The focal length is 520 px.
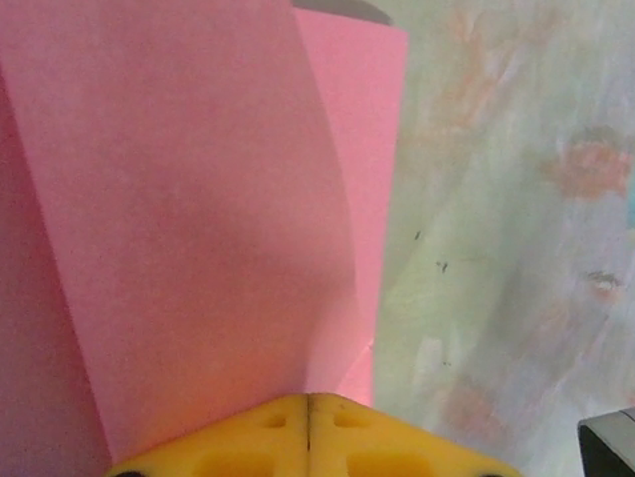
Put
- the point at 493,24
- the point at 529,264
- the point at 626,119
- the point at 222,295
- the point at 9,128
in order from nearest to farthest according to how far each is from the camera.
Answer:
the point at 9,128 < the point at 222,295 < the point at 493,24 < the point at 529,264 < the point at 626,119

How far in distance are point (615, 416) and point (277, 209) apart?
0.10 metres

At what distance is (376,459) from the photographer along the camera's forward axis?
7.1cm

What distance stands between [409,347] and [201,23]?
0.283 ft

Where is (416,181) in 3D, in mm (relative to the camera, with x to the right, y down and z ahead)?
(21, -12, 111)

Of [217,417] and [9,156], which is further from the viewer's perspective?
[217,417]

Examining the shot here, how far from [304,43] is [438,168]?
5.0 centimetres

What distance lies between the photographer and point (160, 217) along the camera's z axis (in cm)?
6.5

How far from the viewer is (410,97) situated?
0.339 feet

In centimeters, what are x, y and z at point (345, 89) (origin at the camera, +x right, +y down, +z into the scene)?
(0.5, -2.5, 8.8)

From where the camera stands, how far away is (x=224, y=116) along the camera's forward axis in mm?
69

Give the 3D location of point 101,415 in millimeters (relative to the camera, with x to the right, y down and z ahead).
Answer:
(-28, 23, 67)

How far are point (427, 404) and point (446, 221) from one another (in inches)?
1.91

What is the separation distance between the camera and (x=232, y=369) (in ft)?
0.26

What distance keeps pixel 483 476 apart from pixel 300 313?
0.119 ft

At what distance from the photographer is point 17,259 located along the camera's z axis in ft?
0.18

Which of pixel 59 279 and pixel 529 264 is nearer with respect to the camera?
pixel 59 279

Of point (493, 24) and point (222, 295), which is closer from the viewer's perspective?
point (222, 295)

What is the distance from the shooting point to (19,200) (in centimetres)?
5.4

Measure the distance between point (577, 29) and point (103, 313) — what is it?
16.3cm

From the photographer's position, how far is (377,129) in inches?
3.82

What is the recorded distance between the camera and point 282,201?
0.260 feet

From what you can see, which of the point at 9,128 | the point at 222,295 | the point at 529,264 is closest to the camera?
the point at 9,128
